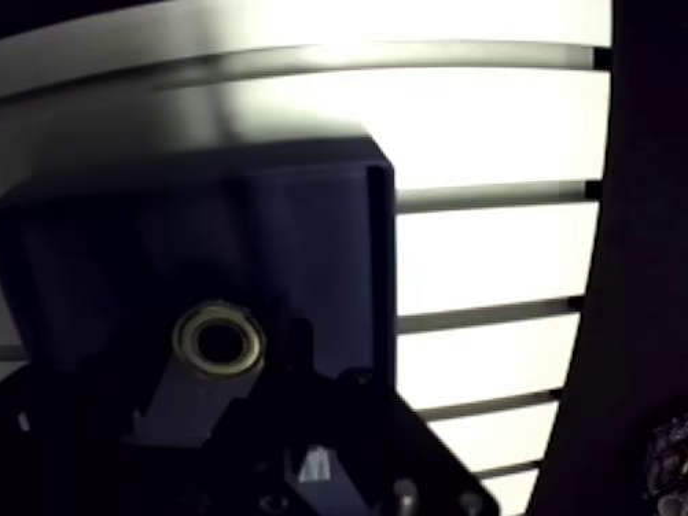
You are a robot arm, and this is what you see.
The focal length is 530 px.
Checking: how far is the spot at (228, 261) from my camera right now? Round it.
about 17 centimeters
the camera and the spot at (534, 273) more than 9.1 centimeters apart? Yes or no?
yes
From the camera, how far is the spot at (181, 391)? Round it.
about 20 centimeters
Let me check the distance from the spot at (158, 198) to the spot at (228, 261). Round it.
about 3 centimeters
the depth at the spot at (80, 249)? Round it.
about 17 centimeters
Which object, the spot at (158, 198) or the spot at (360, 332), has more distance to the camera?
the spot at (360, 332)
